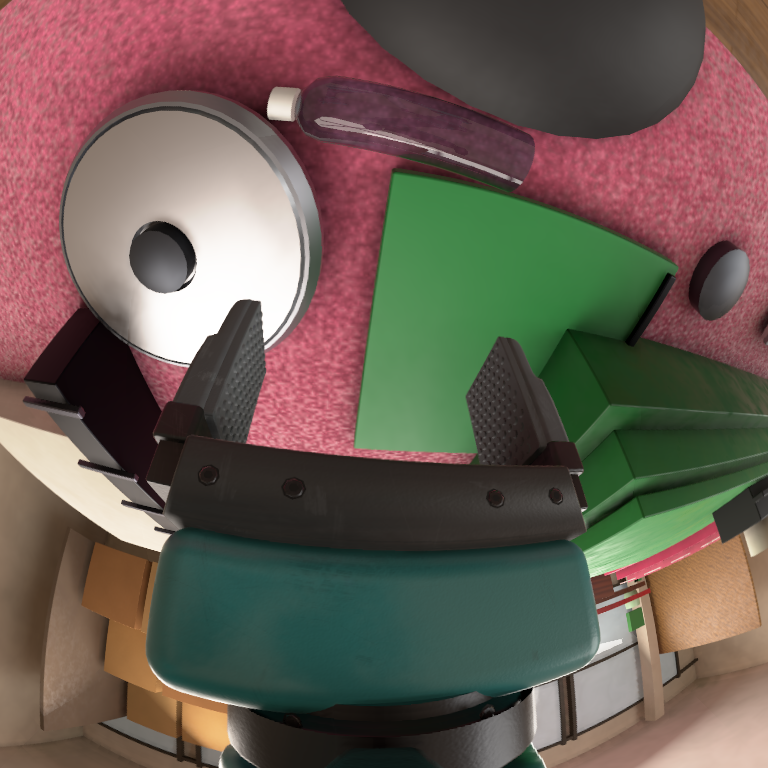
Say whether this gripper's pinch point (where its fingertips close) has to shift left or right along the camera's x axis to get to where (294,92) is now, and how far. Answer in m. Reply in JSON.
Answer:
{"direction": "left", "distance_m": 0.047}

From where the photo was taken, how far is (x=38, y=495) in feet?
5.18

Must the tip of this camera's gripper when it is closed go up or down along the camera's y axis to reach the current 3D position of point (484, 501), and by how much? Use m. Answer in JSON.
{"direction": "down", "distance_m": 0.038}

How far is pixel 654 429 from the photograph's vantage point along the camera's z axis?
24.1 cm

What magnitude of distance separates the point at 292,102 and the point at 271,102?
0.01m

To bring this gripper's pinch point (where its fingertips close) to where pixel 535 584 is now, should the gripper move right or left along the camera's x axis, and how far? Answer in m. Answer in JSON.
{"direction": "right", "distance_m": 0.034}

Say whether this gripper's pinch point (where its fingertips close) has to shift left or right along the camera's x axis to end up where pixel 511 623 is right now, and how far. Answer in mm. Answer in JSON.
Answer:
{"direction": "right", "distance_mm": 27}

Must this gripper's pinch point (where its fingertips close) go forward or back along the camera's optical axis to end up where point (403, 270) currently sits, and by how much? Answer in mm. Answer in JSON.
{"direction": "forward", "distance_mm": 100}

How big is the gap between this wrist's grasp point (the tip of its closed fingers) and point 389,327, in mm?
144

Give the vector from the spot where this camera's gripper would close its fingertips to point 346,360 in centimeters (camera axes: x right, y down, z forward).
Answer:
(-3.4, -1.1, 19.0)

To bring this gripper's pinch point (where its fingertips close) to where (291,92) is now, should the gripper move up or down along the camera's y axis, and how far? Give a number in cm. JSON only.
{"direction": "up", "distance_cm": 15.0}

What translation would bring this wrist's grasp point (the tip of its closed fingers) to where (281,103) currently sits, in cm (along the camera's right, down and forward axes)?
(-5.4, -14.3, -0.2)

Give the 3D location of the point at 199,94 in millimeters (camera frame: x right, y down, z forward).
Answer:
(-107, -168, 115)

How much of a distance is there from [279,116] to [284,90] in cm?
1.7

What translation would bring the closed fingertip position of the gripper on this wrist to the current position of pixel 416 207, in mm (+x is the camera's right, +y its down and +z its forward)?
(24, -104, 64)

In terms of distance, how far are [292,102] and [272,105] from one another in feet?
0.04

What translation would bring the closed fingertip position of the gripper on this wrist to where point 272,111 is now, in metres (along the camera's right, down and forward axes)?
(-0.060, -0.141, 0.002)

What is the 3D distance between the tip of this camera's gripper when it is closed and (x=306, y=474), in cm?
7.6

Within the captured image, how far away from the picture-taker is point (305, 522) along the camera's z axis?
56mm

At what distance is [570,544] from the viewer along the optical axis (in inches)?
2.44
